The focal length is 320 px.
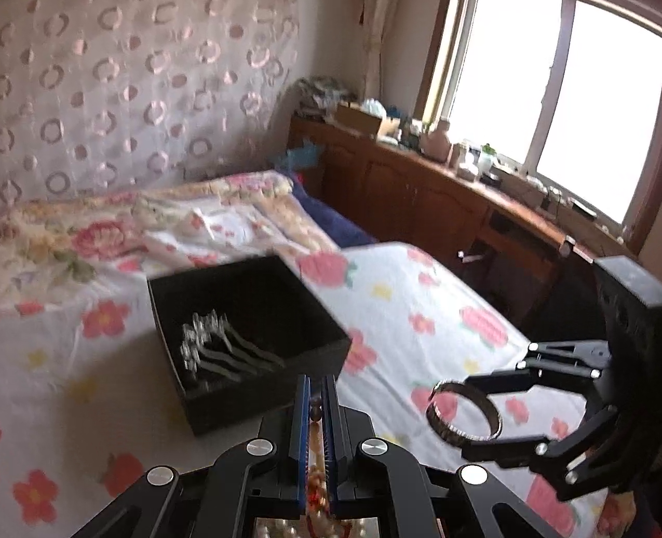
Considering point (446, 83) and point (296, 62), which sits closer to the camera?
point (446, 83)

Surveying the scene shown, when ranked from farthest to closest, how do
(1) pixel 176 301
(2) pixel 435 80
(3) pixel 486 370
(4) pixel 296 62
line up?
(4) pixel 296 62
(2) pixel 435 80
(3) pixel 486 370
(1) pixel 176 301

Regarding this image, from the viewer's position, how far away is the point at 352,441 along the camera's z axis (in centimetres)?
7.5

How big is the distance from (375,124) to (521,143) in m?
0.838

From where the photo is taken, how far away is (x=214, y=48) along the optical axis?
1477mm

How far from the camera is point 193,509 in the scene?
53 mm

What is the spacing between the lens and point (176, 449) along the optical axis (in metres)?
0.176

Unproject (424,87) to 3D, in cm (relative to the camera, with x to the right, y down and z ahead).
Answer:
(59.2, -115.5, 172.2)

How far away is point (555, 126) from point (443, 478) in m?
1.882

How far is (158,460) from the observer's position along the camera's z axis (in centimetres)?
16.4

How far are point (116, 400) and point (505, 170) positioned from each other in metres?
1.787

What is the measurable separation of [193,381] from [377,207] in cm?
158.1

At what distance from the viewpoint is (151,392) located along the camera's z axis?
207 millimetres

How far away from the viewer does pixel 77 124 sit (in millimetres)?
1210

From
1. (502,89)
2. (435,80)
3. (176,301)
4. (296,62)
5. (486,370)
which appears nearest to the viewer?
(176,301)

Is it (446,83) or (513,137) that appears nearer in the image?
(513,137)

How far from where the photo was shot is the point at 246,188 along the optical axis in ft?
4.100

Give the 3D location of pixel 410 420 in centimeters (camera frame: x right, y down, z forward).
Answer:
(6.9, 12.6, 24.2)

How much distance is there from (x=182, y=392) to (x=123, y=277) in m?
0.679

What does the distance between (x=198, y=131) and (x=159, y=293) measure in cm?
187.0

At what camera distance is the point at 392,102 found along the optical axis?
1.929 metres

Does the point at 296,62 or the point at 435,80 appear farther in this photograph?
the point at 296,62

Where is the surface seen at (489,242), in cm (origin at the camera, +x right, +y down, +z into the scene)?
(67.9, -12.9, 125.4)
